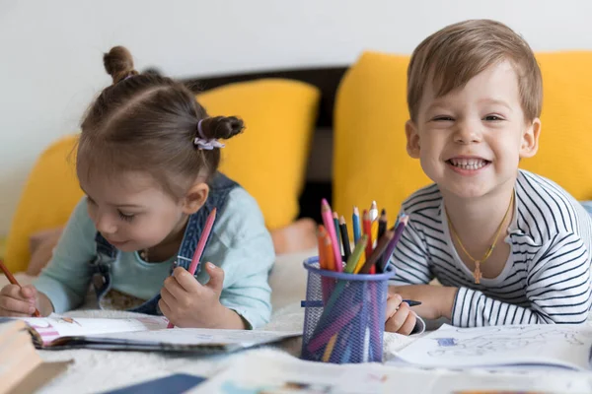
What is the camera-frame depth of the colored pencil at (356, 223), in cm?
83.9
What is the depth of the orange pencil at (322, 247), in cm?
76.0
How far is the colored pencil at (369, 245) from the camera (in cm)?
77.2
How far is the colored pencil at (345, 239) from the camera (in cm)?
83.1
